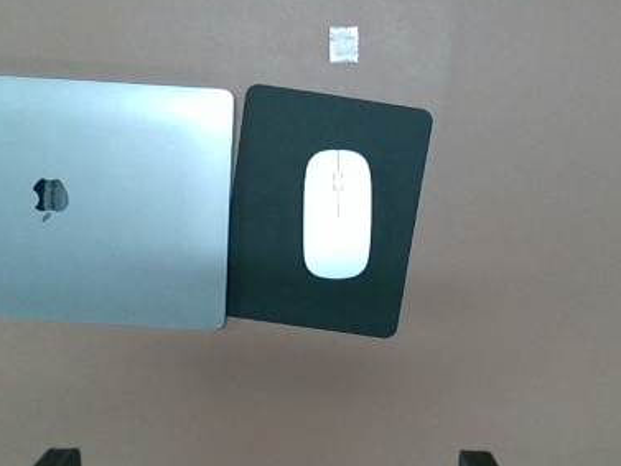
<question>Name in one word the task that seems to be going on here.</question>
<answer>Manipulation</answer>
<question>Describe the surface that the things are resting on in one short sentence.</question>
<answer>They are on a plain, brownish flat surface.</answer>
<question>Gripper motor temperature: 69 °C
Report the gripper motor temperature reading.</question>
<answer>69 °C</answer>
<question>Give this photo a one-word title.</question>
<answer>Workspace</answer>
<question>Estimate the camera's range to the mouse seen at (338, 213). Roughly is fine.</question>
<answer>561 mm</answer>
